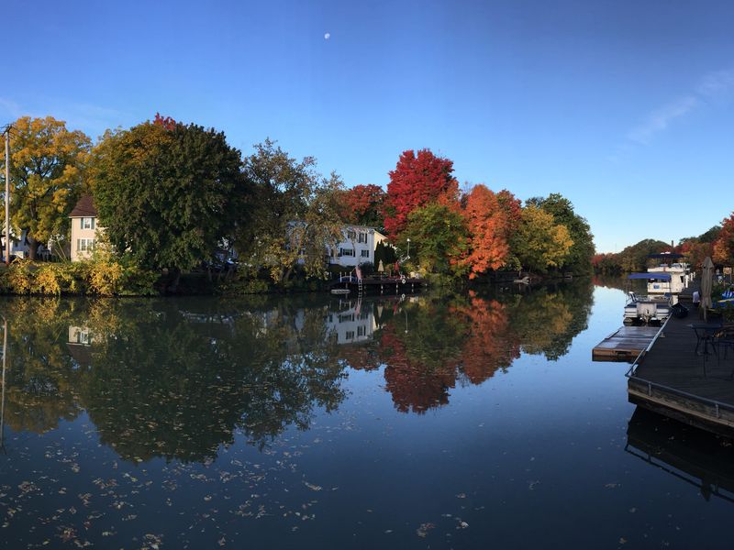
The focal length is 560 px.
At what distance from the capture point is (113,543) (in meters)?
6.37

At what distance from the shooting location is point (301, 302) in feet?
148

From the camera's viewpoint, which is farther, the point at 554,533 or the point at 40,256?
the point at 40,256

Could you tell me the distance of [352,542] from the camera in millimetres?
6570

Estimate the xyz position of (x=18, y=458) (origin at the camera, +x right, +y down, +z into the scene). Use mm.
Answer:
(-5621, 2970, 9086)

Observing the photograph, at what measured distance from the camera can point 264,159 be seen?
52031mm

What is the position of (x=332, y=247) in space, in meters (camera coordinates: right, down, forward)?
(-3.26, -2.57, 53.41)

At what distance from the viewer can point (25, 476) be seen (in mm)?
8328

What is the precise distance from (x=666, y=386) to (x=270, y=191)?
44.8 meters

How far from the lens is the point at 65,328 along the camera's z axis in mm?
24969

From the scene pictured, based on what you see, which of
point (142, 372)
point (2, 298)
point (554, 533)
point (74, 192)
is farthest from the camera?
point (74, 192)

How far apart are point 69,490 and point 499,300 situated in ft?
147

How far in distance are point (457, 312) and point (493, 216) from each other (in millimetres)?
36733

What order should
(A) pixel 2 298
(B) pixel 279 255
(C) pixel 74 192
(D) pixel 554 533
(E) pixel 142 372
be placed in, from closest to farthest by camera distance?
(D) pixel 554 533 → (E) pixel 142 372 → (A) pixel 2 298 → (B) pixel 279 255 → (C) pixel 74 192

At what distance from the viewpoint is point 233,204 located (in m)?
47.4

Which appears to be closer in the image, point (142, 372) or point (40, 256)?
point (142, 372)

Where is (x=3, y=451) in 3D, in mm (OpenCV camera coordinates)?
(-6100, 2961, 9438)

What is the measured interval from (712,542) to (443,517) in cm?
318

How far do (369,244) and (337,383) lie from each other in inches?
2441

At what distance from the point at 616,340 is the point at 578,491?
1401 centimetres

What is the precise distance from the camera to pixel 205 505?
292 inches

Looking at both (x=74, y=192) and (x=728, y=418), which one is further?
(x=74, y=192)

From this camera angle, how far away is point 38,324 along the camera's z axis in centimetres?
2594
